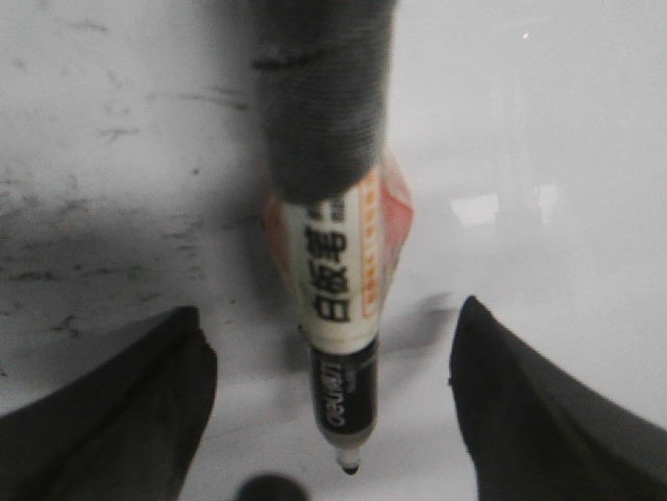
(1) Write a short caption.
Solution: Whiteboard marker over a smudged white surface
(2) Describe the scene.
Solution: A whiteboard marker with a white label and a black tip section points down over a shiny white surface. Dark gripper parts show at the top and along the lower edges. The left side of the surface has dark smudges, and the right side shows bright reflections.
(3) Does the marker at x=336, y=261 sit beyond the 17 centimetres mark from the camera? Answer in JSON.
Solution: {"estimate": false}
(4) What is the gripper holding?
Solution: It appears to be holding a whiteboard marker.
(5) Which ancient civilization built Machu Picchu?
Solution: The Inca
